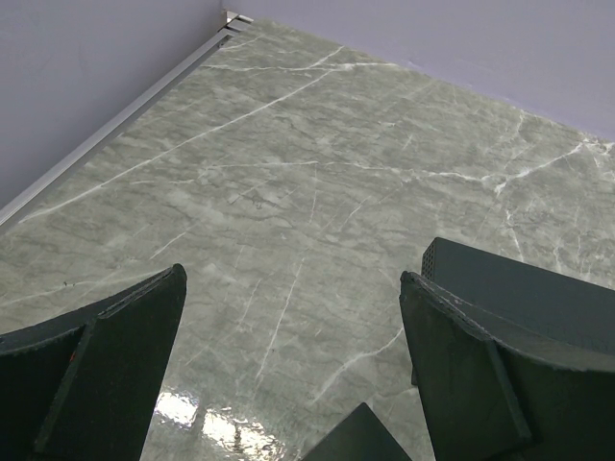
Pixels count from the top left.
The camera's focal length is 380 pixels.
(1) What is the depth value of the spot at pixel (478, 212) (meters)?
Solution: 0.324 m
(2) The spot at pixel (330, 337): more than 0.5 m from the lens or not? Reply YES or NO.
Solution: NO
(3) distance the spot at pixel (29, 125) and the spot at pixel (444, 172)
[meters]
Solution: 0.349 m
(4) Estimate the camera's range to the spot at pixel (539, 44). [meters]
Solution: 0.391 m
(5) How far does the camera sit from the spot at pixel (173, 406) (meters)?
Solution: 0.201 m
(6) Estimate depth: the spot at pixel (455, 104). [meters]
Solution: 0.420 m
